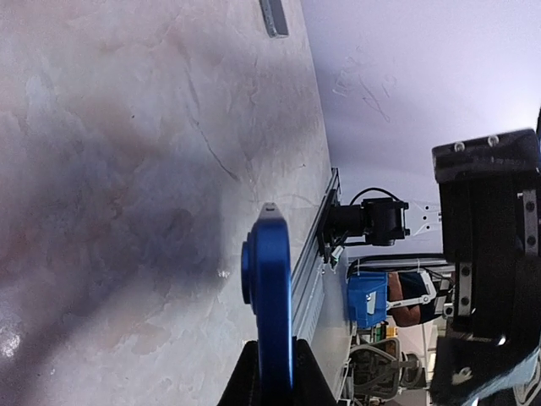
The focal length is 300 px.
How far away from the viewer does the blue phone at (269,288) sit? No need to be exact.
61 millimeters
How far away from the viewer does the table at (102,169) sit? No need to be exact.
115 millimeters
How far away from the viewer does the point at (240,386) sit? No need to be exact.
66 millimeters
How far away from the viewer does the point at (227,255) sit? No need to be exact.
215 millimeters
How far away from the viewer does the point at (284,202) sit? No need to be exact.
343 millimeters
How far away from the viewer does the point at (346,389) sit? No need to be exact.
736 millimeters
